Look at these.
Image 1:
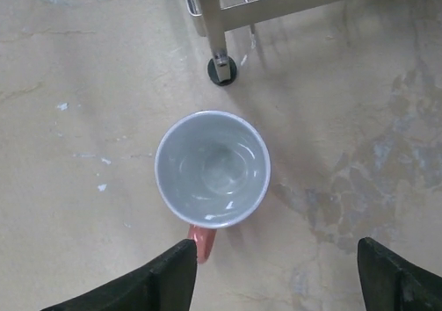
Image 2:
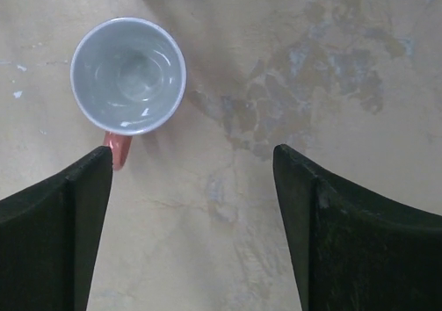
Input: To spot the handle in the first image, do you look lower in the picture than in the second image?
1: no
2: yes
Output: 2
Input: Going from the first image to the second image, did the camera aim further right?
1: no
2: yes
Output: 2
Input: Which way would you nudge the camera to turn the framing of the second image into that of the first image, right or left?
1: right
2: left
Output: 2
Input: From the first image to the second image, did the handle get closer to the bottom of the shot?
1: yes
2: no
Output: 2
